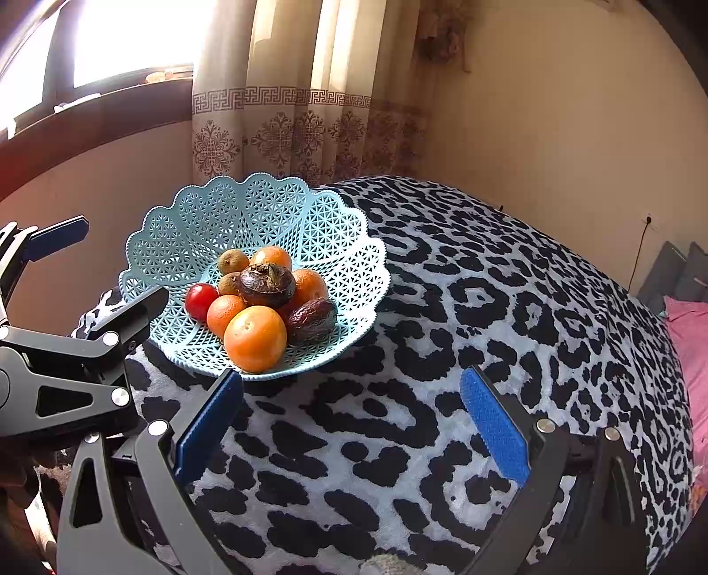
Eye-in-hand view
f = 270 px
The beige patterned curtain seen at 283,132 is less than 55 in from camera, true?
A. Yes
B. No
A. Yes

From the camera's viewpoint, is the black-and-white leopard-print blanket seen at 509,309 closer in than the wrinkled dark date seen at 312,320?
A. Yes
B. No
B. No

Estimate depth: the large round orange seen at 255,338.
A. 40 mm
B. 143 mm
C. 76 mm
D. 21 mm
B. 143 mm

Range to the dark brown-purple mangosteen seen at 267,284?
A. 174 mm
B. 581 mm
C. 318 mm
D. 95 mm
A. 174 mm

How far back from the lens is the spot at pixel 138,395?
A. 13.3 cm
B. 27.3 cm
A. 13.3 cm

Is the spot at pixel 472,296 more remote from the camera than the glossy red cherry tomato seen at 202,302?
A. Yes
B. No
A. Yes

